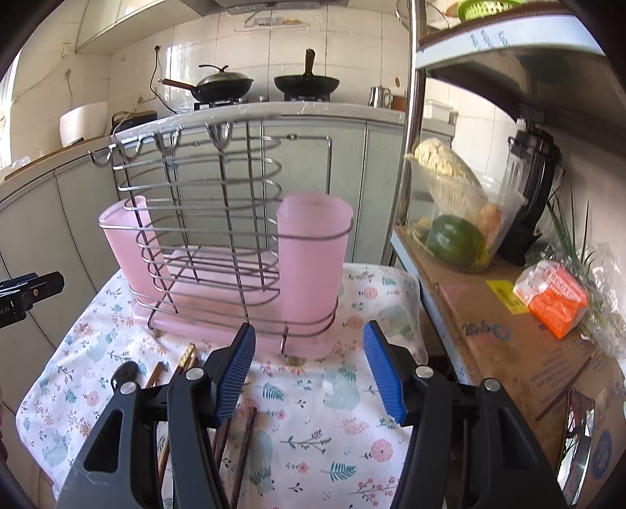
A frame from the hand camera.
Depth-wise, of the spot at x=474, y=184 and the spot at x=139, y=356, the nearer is the spot at x=139, y=356.
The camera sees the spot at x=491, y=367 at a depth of 19.9 cm.
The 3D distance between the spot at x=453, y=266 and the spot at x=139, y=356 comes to 48.4 cm.
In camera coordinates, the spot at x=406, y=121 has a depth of 39.4 cm.
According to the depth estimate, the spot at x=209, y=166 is 85.9 cm from the camera.
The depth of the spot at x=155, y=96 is 103.7 cm.
